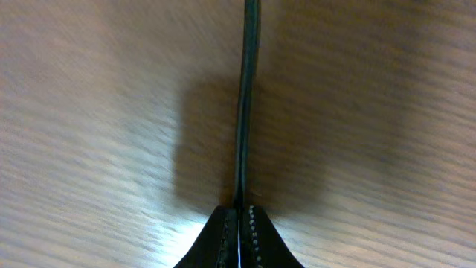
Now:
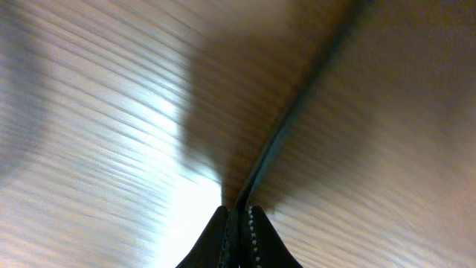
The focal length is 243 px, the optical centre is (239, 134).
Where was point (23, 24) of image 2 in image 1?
out of view
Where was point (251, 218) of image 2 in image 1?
on the gripper
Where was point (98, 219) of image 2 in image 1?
out of view
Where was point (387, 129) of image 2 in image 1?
[197, 71]
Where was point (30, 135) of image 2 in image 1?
out of view
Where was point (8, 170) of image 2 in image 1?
out of view
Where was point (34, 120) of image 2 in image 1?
out of view
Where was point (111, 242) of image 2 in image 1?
out of view
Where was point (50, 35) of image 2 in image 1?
out of view
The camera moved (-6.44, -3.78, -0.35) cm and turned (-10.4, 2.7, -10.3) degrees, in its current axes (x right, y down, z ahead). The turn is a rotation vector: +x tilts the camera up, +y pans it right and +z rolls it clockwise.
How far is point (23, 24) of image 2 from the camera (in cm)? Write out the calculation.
Same point in image 1: out of view, so can't triangulate
Estimated depth ≈ 7.3 cm
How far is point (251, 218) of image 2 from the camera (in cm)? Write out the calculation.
Same point in image 1: it moves with the camera, so can't triangulate
Estimated depth ≈ 8.2 cm
